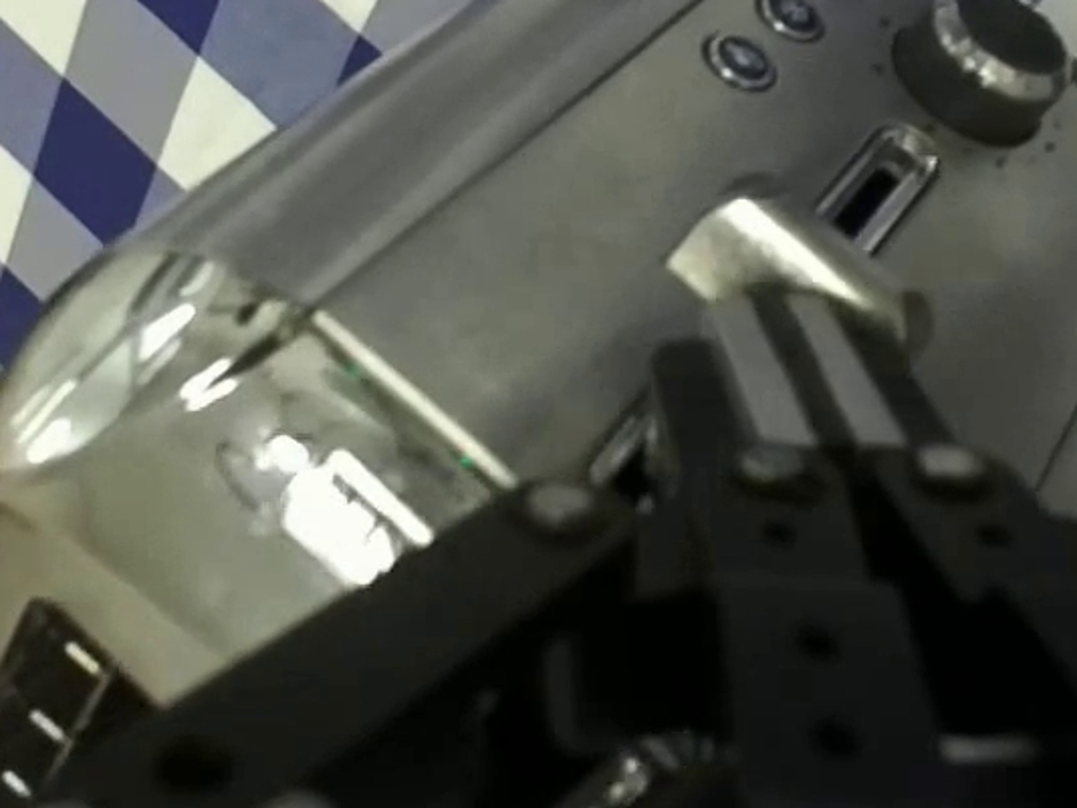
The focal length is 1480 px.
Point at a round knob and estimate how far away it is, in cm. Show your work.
Pixel: (979, 59)
Edges: (931, 12), (1041, 116)
Span in the image = √((1041 - 931)² + (116 - 12)²) = 151 px
Actual span ≈ 2.4 cm
Depth = focal length · actual span / span in the image = 1480 · 2.4 / 151 = 23.5 cm
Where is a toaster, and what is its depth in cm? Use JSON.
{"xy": [737, 105], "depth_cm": 22.1}
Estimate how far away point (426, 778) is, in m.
0.10
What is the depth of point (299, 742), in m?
0.09
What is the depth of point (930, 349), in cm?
19.8
